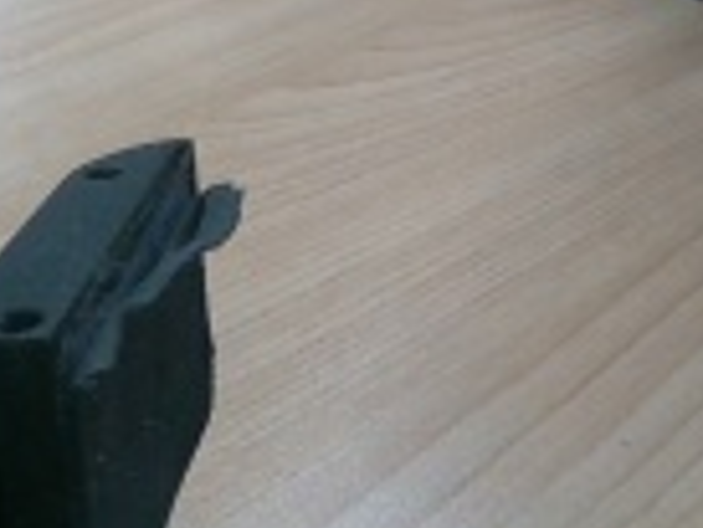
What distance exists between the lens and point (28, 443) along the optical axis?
7.9 centimetres

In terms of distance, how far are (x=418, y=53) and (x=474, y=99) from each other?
2.4 cm

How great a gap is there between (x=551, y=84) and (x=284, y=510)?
149 mm

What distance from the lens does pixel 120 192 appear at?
0.319ft

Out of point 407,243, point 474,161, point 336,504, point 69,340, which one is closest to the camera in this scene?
point 69,340

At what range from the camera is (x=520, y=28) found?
317 millimetres

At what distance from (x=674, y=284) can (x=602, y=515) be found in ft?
0.219

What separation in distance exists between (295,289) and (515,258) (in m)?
0.051

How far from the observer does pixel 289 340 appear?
23.3 centimetres

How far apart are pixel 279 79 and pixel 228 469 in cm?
11.8

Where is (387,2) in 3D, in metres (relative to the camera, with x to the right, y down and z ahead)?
(0.011, -0.076, 0.321)

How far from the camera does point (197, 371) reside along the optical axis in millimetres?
106

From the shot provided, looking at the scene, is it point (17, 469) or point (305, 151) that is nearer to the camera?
point (17, 469)

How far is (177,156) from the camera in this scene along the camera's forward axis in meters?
0.106

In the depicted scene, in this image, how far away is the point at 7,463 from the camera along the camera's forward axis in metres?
0.080

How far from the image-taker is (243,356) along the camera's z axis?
0.753 ft

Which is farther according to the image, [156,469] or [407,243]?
[407,243]

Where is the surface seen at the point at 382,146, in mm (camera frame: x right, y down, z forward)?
(8, -29, 277)

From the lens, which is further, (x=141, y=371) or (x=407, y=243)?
(x=407, y=243)

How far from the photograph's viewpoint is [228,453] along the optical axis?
213 millimetres

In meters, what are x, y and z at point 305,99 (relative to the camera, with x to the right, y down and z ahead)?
(-0.011, -0.042, 0.287)

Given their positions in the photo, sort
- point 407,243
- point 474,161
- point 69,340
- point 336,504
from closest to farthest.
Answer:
1. point 69,340
2. point 336,504
3. point 407,243
4. point 474,161

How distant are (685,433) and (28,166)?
0.158 meters
